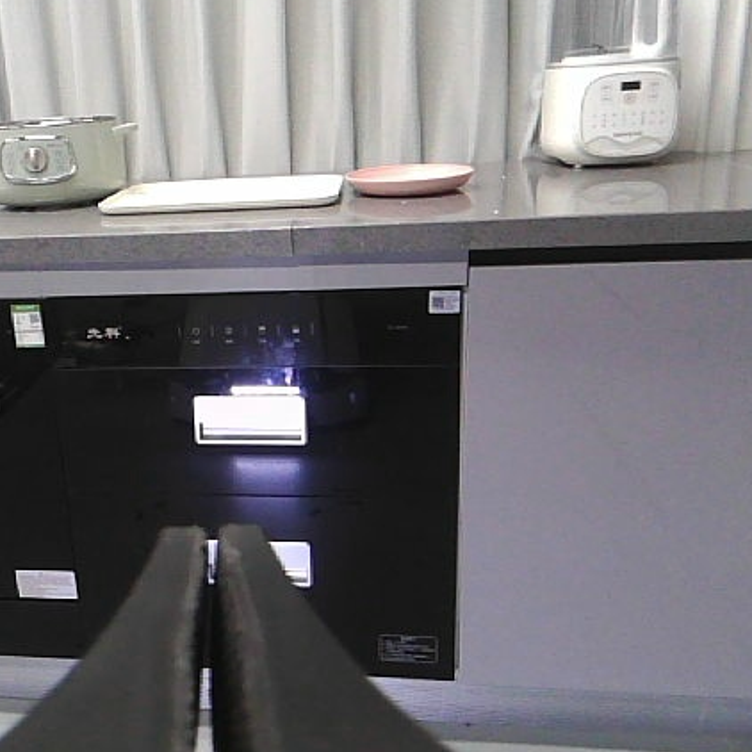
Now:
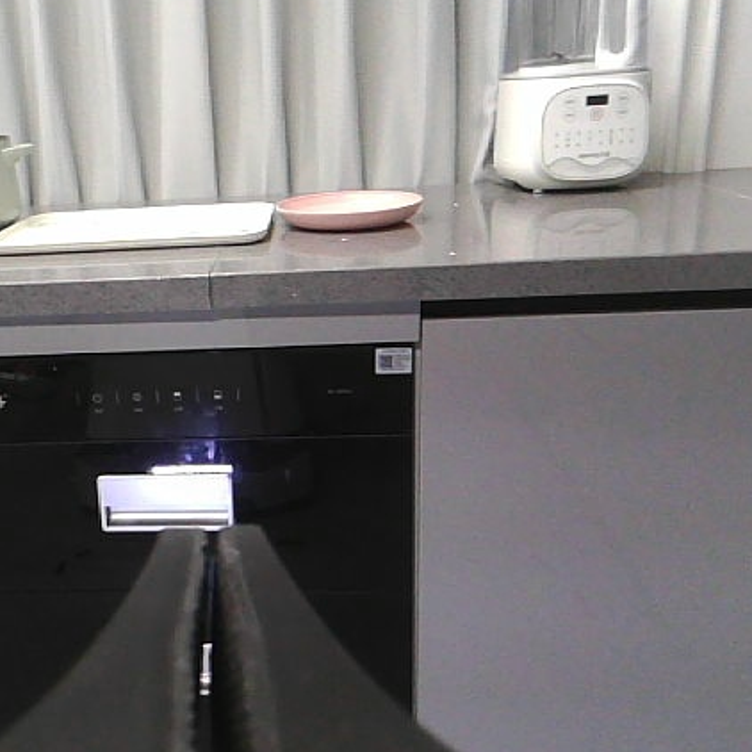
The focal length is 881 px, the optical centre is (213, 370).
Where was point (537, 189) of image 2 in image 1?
[577, 165]
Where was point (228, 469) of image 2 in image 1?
[301, 392]
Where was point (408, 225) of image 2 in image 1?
[460, 192]
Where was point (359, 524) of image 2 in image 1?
[411, 441]
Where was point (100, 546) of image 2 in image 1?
[193, 457]
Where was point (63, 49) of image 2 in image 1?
[159, 42]
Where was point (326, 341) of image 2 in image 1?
[388, 284]
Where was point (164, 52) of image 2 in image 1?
[248, 44]
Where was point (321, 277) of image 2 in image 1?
[385, 229]
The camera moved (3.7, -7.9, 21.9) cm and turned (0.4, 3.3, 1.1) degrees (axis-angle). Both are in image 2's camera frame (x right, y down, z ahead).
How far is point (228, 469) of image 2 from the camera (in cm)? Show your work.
Match in image 1: (301, 392)
Lens distortion: small
Without the rotation = (301, 392) rotated by (-0.4, -3.3, -1.1) degrees = (250, 397)
Disparity in y = 397 - 469 = -72 px
Pixels from centre = 397 - 370 = 27 px
Depth = (focal length * move down - pixels from centre * move ahead) / disparity = (881 * (-7.9) - 27 * 21.9) / (-72) = (-6959.9 - 591.3) / (-72) = -7551.2 / (-72) = 104.9 cm
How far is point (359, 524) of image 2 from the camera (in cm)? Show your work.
Match in image 1: (411, 441)
Lens distortion: small
Without the rotation = (411, 441) rotated by (-0.4, -3.3, -1.1) degrees = (360, 443)
Disparity in y = 443 - 524 = -81 px
Pixels from centre = 443 - 370 = 73 px
Depth = (focal length * move down - pixels from centre * move ahead) / disparity = (881 * (-7.9) - 73 * 21.9) / (-81) = (-6959.9 - 1598.7) / (-81) = -8558.6 / (-81) = 105.7 cm
